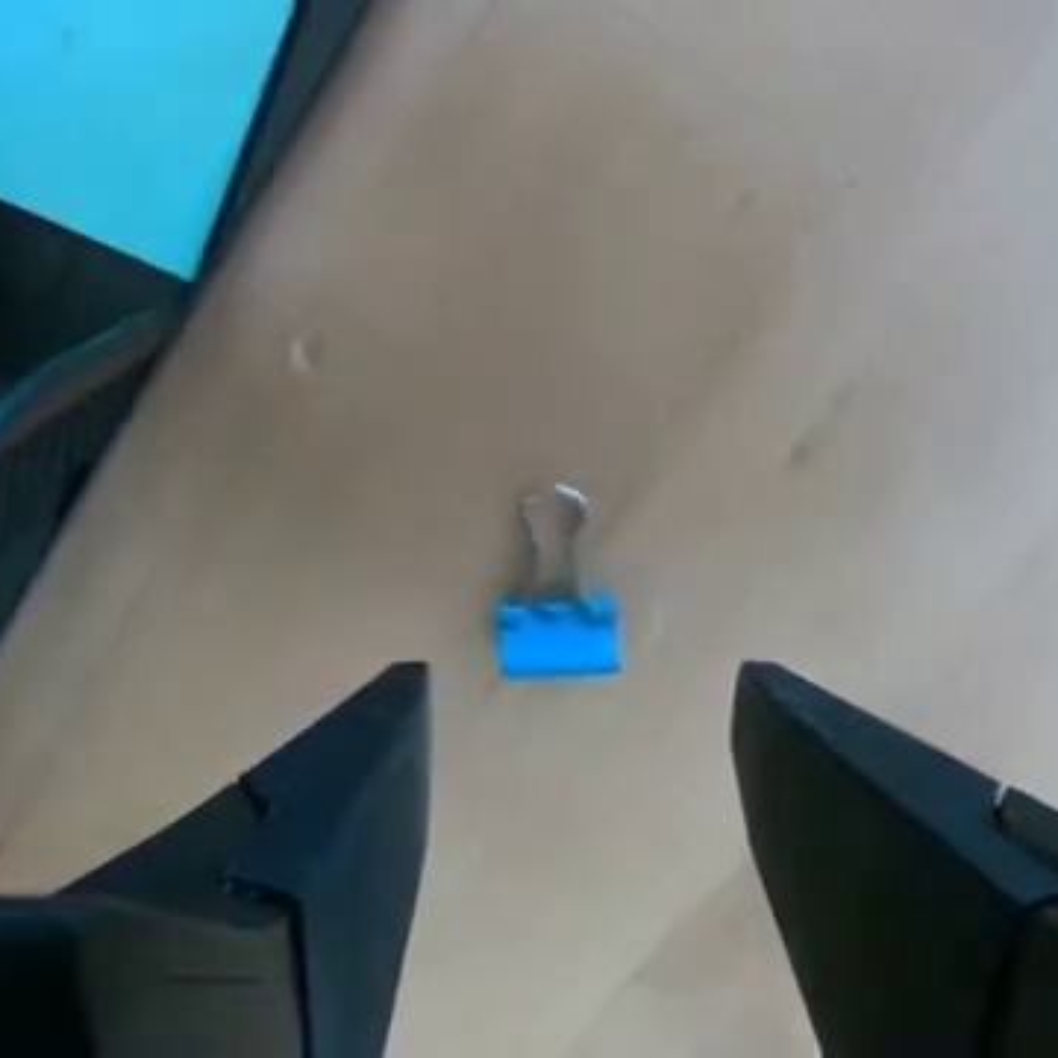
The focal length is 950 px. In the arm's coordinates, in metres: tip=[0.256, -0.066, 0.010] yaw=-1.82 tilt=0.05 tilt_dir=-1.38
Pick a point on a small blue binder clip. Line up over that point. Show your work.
Small blue binder clip: pixel (556, 630)
Going straight down, the gripper lands at: (538, 633)
Offset right in the image ≈ 0.003 m
Offset up in the image ≈ 0.001 m
Image right, in the arm's axes = (cos(yaw), sin(yaw)) = (cos(-1.82), sin(-1.82)) = (-0.247, -0.969)
Image up, in the arm's axes = (-sin(yaw), cos(yaw)) = (0.969, -0.247)
Move = offset right × image right + offset up × image up = 0.003 × (-0.247, -0.969) + 0.001 × (0.969, -0.247) = (0.000, -0.003) m
Goal = tip + move = (0.256, -0.066) + (0.000, -0.003) = (0.256, -0.069) m
Distance to move = √(0.000² + (-0.003)²) = 0.003 m
Lined up before the move (within 0.02 m)? 0.003 < 0.02, so yes
